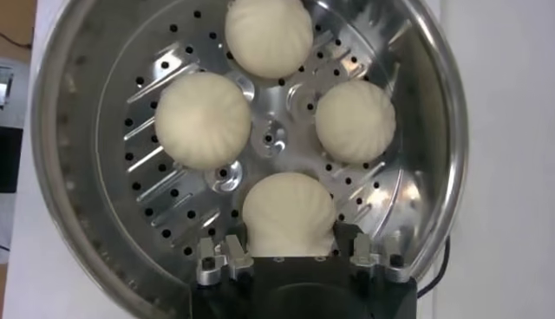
Compute the depth difference, the spot at column 141, row 185 minus the spot at column 62, row 196. In millimetres, please. A rough figure will do. Answer in a sentence.
It's 73 mm farther away.
The spot at column 479, row 96 is how far from the camera in millimetres? A rough figure will do. Answer in a sentence.
I'd estimate 489 mm.
Judging from the image, how far is the spot at column 479, row 96 from the perforated tray near column 165, row 174 in millimetres? A rough figure will do. Tell me briefly.
Around 523 mm, point to point.
Can you tell how far the perforated tray near column 165, row 174 is from the camera in millimetres? A rough figure will do. Answer in a sentence.
The depth is 239 mm.
Work out how far the spot at column 49, row 74 is from the camera's viewpoint. In millimetres, please. A rough figure will do. Tell me briefly.
163 mm from the camera.
So is the spot at column 192, row 167 further from the camera than 100 mm, would you say? Reply YES or NO.
YES
